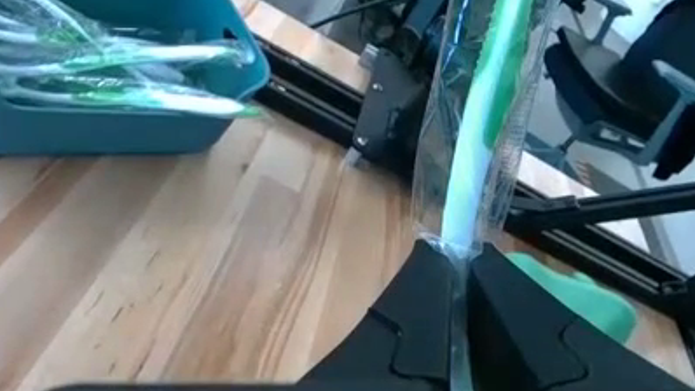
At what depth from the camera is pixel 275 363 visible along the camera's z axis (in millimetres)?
353

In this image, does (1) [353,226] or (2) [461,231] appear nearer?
(2) [461,231]

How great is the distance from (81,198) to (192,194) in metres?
0.072

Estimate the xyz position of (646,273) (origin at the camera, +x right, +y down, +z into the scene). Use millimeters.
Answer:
(346, 90, 623)

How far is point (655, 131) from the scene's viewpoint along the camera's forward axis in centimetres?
208.0

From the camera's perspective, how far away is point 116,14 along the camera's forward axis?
44.6cm

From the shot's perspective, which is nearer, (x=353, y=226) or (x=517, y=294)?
(x=517, y=294)

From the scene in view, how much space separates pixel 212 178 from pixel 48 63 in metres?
0.129

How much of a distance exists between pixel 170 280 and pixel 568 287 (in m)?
0.334

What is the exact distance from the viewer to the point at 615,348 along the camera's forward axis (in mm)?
63

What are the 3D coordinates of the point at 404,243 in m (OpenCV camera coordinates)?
(0.050, 0.041, 0.486)

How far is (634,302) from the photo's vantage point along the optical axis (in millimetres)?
592

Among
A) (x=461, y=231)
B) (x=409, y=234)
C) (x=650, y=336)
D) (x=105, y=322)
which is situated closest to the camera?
(x=461, y=231)

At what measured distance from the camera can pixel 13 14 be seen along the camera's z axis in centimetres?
37.4

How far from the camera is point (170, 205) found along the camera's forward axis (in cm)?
39.9

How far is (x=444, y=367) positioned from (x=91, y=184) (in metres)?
0.365

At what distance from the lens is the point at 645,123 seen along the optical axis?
2.053 m

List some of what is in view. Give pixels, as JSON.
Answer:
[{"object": "green toothbrush", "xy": [489, 72]}]
